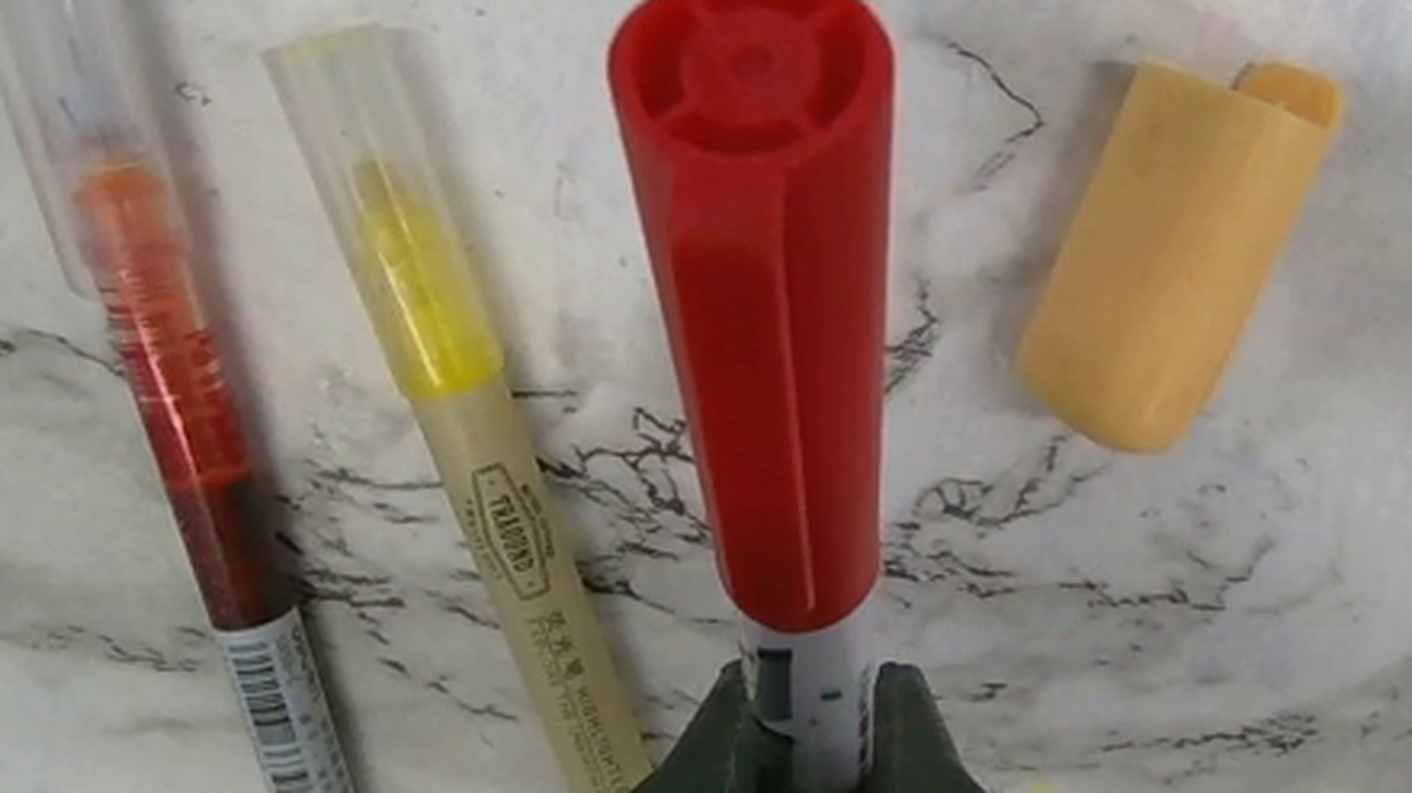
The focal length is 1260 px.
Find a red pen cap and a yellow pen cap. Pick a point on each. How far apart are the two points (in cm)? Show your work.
Red pen cap: pixel (755, 65), depth ≈ 5.4 cm
Yellow pen cap: pixel (341, 85), depth ≈ 13.1 cm
Offset across the image ≈ 5.8 cm
Depth offset = 13.1 - 5.4 = 7.7 cm
Total distance = sqrt(offset across the image^2 + depth offset^2) = sqrt(5.8^2 + 7.7^2) = 9.6 cm
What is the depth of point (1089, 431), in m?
0.144
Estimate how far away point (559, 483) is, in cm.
15.7
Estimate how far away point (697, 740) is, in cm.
11.5
